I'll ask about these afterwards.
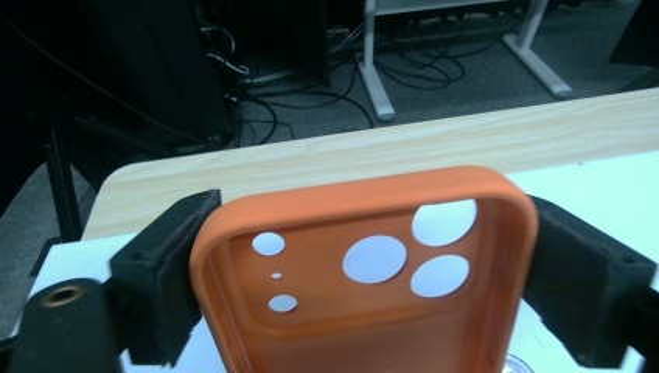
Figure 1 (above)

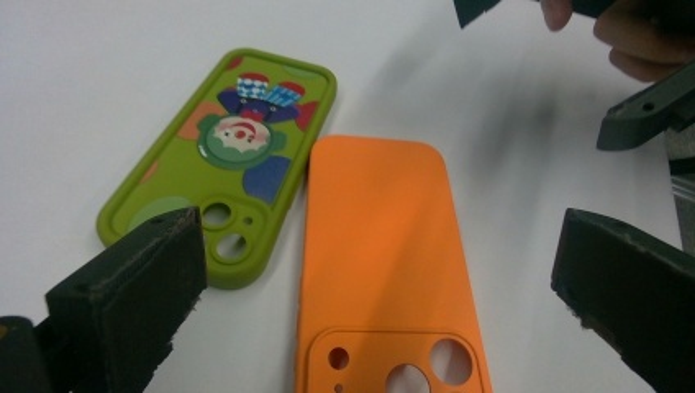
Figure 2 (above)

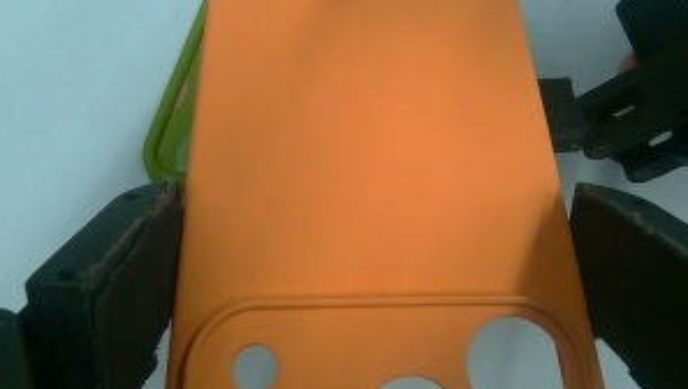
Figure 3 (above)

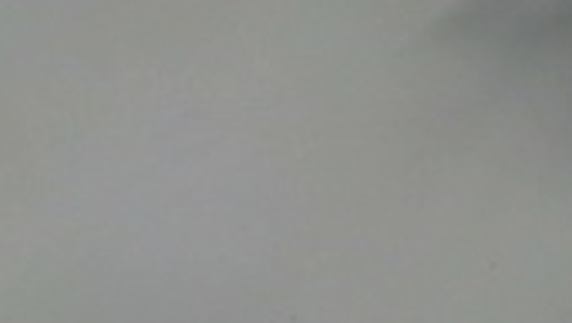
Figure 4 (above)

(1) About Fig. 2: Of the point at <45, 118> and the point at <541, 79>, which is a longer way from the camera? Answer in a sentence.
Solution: Of the point at <45, 118> and the point at <541, 79>, the one with the larger depth is the point at <541, 79>.
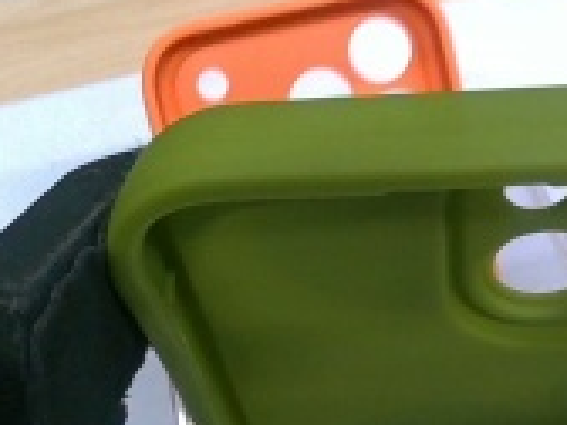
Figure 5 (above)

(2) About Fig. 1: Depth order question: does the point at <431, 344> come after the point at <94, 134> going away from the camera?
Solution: no
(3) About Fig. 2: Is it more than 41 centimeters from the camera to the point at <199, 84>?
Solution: no
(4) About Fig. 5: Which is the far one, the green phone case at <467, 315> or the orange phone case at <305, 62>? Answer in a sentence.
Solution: Of the pair the green phone case at <467, 315> and the orange phone case at <305, 62>, the one farther out is the orange phone case.
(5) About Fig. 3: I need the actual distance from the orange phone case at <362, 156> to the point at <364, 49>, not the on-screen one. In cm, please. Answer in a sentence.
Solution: A straight line from the orange phone case at <362, 156> to the point at <364, 49> would be 2.4 centimeters long.
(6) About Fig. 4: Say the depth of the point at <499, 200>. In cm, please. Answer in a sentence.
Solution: Relative to the camera, the point at <499, 200> sits at a depth of 27.7 centimeters.
